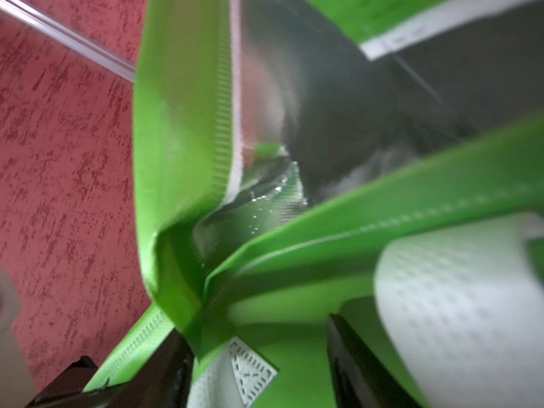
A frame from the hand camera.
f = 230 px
What's the range from the camera to the spot at (30, 159) (centimeters)? Write numbers in words. Forty-eight centimetres
Work out how far the spot at (69, 359) is from the spot at (95, 84). I need it in centimeters. Write numbers in words. Sixty-three centimetres
Between the spot at (391, 383) and the spot at (375, 343), which is further from where the shot was taken? The spot at (375, 343)
Which of the spot at (69, 359) or the spot at (95, 84) is the shorter distance from the camera? The spot at (69, 359)
I'd like the distance from the camera to the spot at (107, 67). I need it in centimeters. Write numbers in words. Sixty centimetres
How much is the distance from the spot at (107, 67) to the spot at (30, 159) (centimeters)? Write numbers in words. Thirty centimetres
